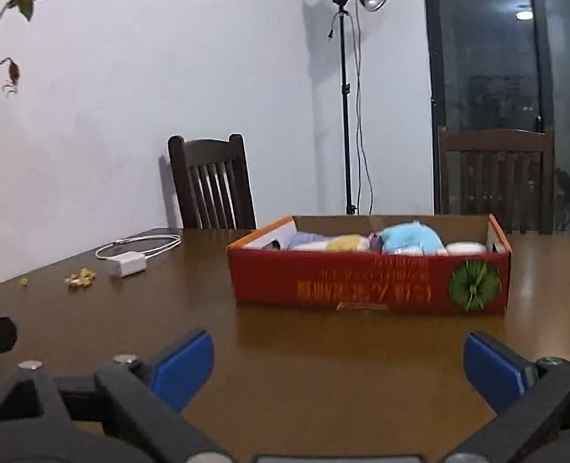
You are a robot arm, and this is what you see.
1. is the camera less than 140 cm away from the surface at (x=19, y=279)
yep
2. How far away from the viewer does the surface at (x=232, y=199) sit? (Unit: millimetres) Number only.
1425
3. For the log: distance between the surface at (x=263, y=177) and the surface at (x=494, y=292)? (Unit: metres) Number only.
1.377
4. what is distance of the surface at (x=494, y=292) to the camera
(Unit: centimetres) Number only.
41.9
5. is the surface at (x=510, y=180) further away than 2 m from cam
nope
